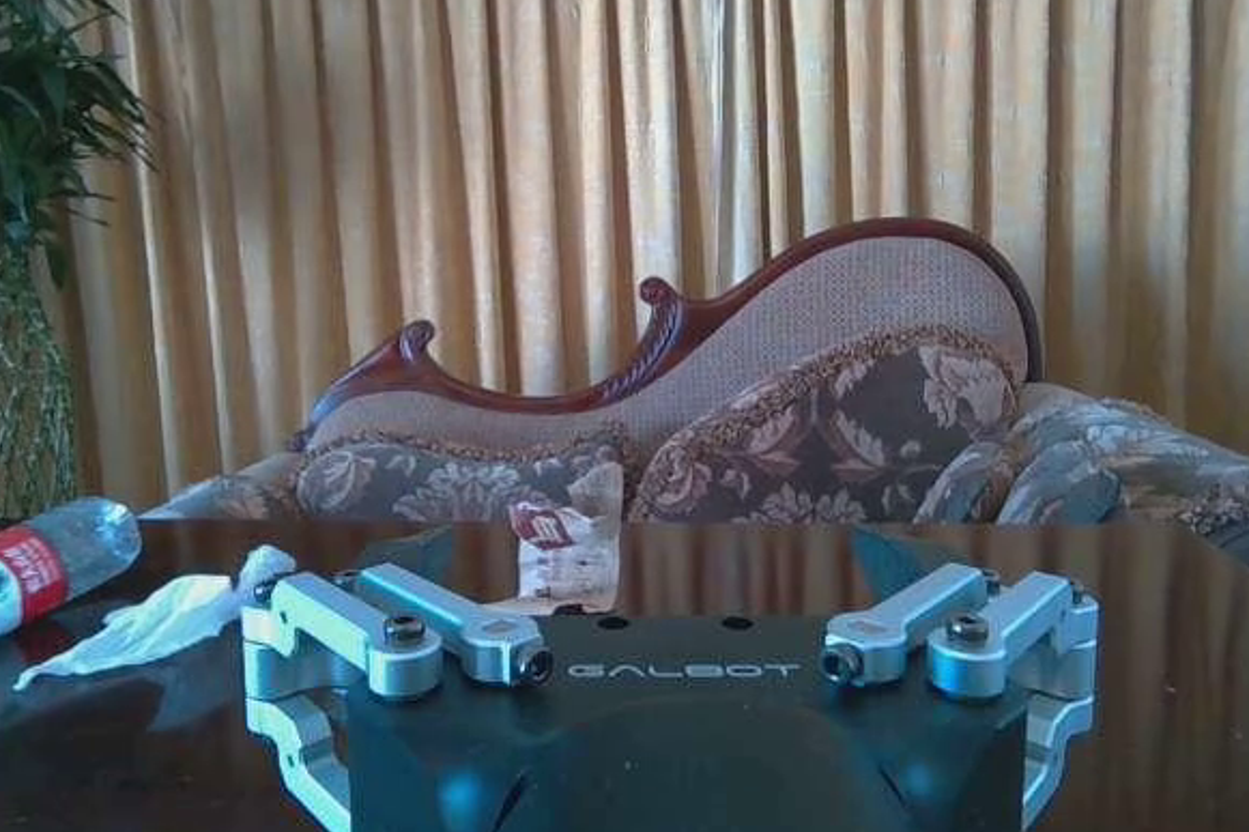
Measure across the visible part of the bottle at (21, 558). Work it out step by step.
True size ≈ 6.2 cm
Opposite edges: (9, 528), (45, 613)
Size in the image = sqrt((45 - 9)^2 + (613 - 528)^2) = 92 px
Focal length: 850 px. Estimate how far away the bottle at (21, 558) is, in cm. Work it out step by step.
Distance = focal length * true size / size in the image = 850 * 6.2 / 92 = 57.3 cm
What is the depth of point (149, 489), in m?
2.687
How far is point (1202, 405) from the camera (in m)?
2.251
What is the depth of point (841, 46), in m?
2.297
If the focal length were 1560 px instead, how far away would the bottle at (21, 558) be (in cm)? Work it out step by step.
Distance = focal length * true size / size in the image = 1560 * 6.2 / 92 = 105.1 cm
